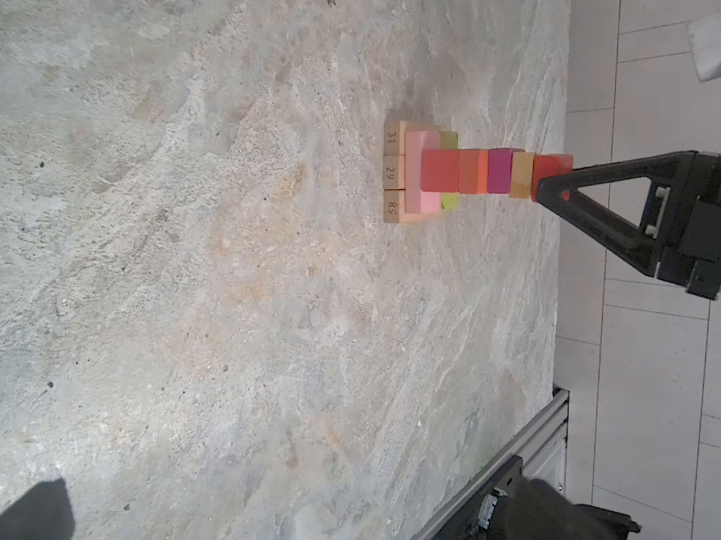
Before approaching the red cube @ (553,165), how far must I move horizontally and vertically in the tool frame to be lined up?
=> Right by 19.8 cm; down by 3.1 cm
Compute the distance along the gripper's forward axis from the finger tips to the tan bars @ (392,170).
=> 30.3 cm
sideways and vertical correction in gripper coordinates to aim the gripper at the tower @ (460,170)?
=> Right by 14.0 cm; down by 4.5 cm
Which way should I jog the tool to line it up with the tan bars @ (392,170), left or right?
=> Right
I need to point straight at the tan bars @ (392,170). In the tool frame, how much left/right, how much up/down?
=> Right by 8.6 cm; down by 4.7 cm
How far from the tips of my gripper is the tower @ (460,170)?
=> 33.4 cm
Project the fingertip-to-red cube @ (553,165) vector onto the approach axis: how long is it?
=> 27.1 cm
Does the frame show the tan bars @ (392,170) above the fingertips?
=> Yes
